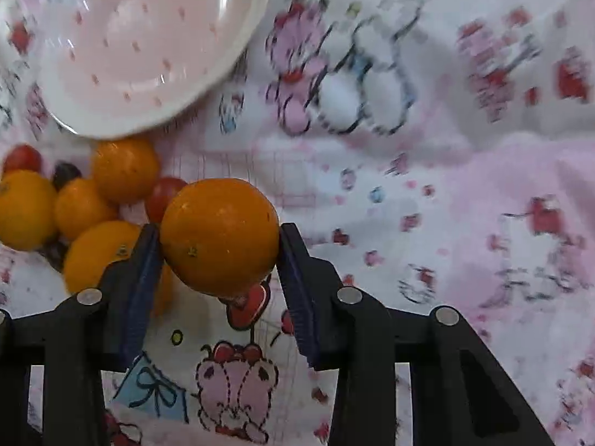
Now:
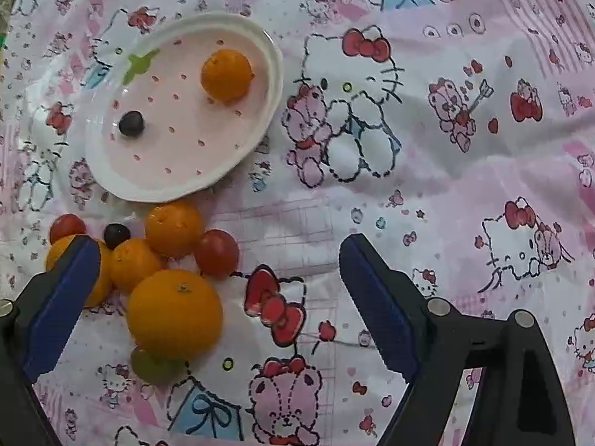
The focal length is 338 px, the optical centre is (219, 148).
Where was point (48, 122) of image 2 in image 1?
[11, 41]
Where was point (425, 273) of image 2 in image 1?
[421, 271]
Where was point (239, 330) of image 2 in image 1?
[191, 302]
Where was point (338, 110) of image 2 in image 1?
[337, 38]
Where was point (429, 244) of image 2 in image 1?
[432, 234]
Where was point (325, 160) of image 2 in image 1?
[314, 102]
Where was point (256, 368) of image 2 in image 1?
[206, 350]
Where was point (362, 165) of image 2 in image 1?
[362, 115]
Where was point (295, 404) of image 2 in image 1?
[245, 398]
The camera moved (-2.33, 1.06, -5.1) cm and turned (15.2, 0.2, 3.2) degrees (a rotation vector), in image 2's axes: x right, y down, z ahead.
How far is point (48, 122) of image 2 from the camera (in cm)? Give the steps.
Same point in image 1: (11, 41)
Lens distortion: too large to triangulate
Estimated depth ≈ 36.0 cm
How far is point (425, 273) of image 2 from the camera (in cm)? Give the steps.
Same point in image 1: (421, 271)
Lens distortion: too large to triangulate
Estimated depth ≈ 16.0 cm
